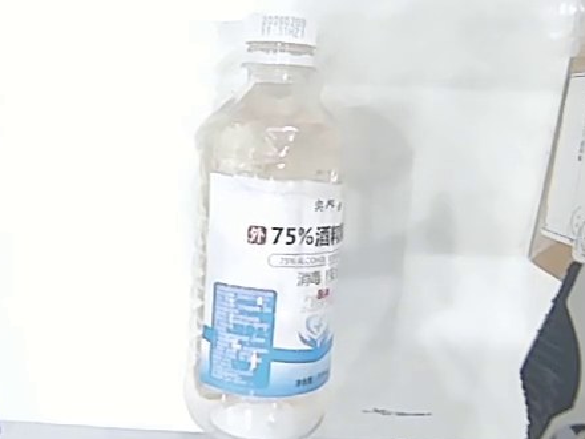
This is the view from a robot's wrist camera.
### Please work out how wide the blue-and-white label at (271, 234) is.
2.0 inches.

### How long is the blue-and-white label at (271, 234), measured along its longest visible side?
3.5 inches.

### Depth estimate for the blue-and-white label at (271, 234), please.
9.7 inches.

